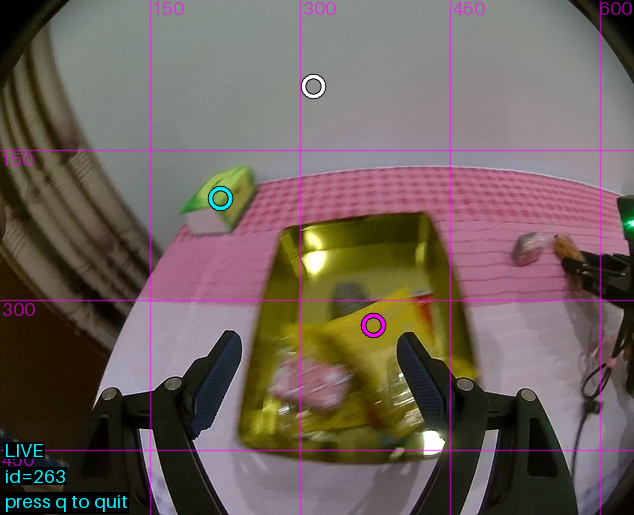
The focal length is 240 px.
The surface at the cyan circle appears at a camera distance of 363 mm.
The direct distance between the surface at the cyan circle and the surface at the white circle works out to 246 mm.
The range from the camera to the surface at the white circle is 325 mm.
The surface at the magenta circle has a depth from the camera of 163 mm.
